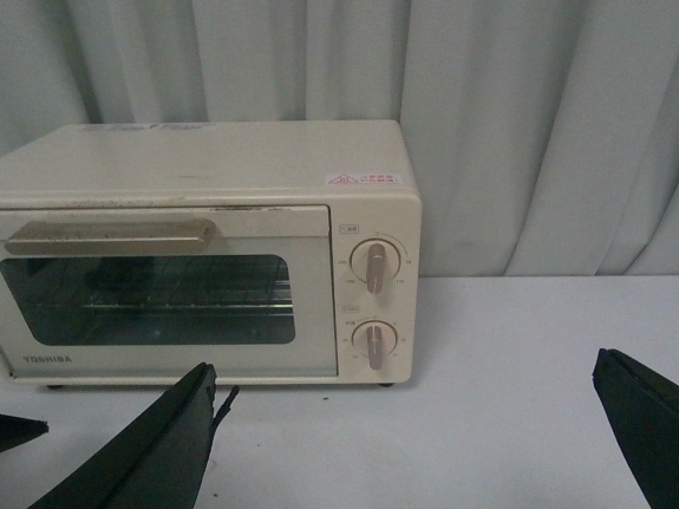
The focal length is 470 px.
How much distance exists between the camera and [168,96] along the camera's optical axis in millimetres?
490

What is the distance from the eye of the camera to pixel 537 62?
459 mm

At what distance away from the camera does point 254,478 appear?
36.6 cm

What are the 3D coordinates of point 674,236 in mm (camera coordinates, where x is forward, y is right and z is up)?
(554, 405, 21)

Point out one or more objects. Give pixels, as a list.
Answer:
- oven (195, 256)

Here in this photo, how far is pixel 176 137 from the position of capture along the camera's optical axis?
1.474 feet

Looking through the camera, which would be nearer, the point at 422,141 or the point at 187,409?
the point at 187,409

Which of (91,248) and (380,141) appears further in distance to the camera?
(380,141)

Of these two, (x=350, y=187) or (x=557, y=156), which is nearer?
(x=350, y=187)

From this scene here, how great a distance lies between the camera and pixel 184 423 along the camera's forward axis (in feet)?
0.274

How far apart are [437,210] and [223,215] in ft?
0.978

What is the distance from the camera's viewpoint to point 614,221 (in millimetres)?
534

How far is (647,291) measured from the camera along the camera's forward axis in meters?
0.576

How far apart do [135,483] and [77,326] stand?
14.84 inches

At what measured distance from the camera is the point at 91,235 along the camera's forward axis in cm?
31.4

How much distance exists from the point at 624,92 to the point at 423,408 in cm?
35.3

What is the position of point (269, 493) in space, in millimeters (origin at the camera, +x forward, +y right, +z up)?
(356, -53, -182)

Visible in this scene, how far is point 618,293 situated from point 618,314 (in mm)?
47
